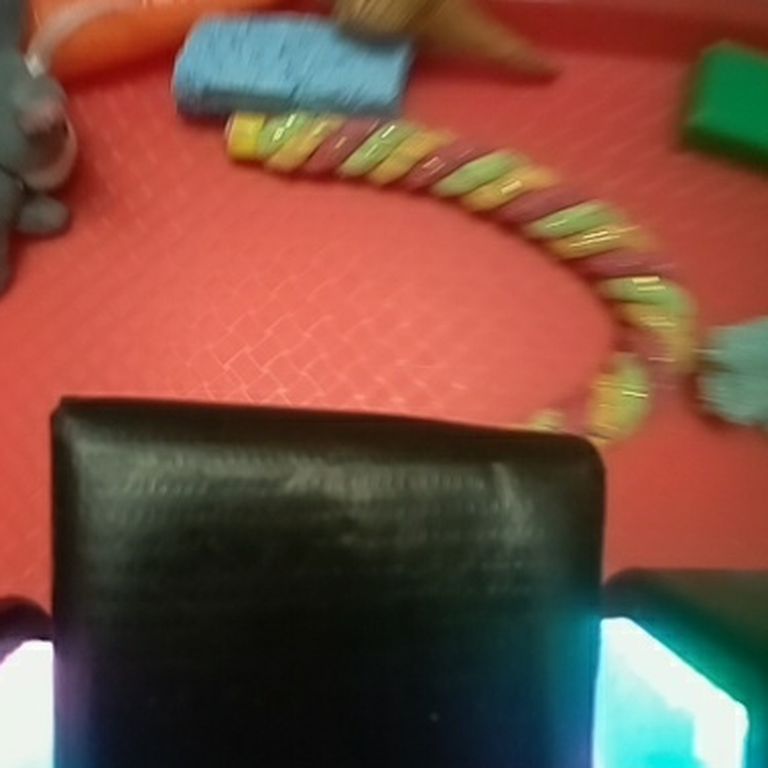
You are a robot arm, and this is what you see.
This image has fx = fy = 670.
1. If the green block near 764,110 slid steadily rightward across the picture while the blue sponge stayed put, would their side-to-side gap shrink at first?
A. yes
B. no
B. no
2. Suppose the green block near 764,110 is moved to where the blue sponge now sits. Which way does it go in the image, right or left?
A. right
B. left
B. left
